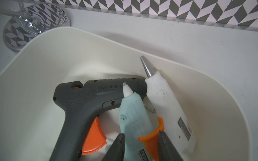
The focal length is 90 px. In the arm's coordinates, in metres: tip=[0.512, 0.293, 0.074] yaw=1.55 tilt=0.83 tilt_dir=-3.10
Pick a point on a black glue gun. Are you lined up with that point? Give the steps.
Black glue gun: at (83, 100)
Going straight down, the gripper lands at: (135, 134)
Gap right in the image ≈ -0.070 m
Gap up in the image ≈ 0.035 m
Image right, in the arm's axes = (cos(yaw), sin(yaw)) = (cos(1.55), sin(1.55)) = (0.021, 1.000)
Image up, in the arm's axes = (-sin(yaw), cos(yaw)) = (-1.000, 0.021)
Move = gap right × image right + gap up × image up = -0.070 × (0.021, 1.000) + 0.035 × (-1.000, 0.021) = (-0.036, -0.069) m
Target = tip + move = (0.512, 0.293) + (-0.036, -0.069) = (0.476, 0.224) m
Distance to move = √((-0.036)² + (-0.069)²) = 0.078 m
Lined up (within 0.02 m)? 0.078 ≥ 0.02, so no
